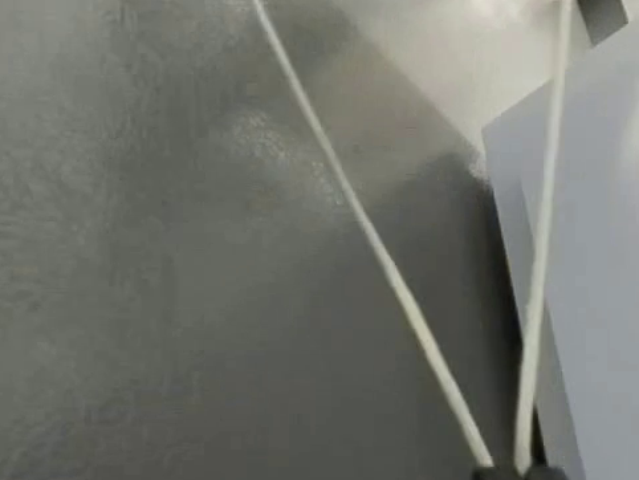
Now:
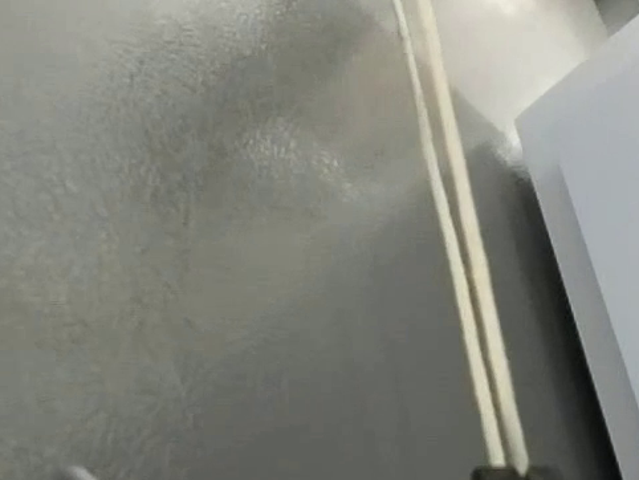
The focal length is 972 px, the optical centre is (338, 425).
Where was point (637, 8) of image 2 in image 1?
[621, 21]
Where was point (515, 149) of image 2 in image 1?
[479, 158]
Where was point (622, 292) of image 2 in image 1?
[572, 314]
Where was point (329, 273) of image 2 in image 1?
[262, 269]
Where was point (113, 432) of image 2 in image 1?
out of view
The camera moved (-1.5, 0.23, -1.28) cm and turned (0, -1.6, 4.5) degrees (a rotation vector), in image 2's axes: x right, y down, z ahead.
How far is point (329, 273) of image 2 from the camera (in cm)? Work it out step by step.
Same point in image 1: (262, 269)
Lens distortion: small
Corrected for the turn = (262, 269) rotated by (0, 1.6, -4.5) degrees = (277, 275)
Shift in x = 277 - 329 = -52 px
Pixels from centre = 277 - 338 = -61 px
Depth = (focal length * move right - pixels from centre * move ahead) / shift = (972 * (-1.5) - (-61) * (-1.28)) / (-52) = (-1458 - 78.08) / (-52) = -1536.08 / (-52) = 29.5 cm
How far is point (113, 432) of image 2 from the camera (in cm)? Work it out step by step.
Same point in image 1: out of view, so can't triangulate
Depth by eye ~ 20.2 cm
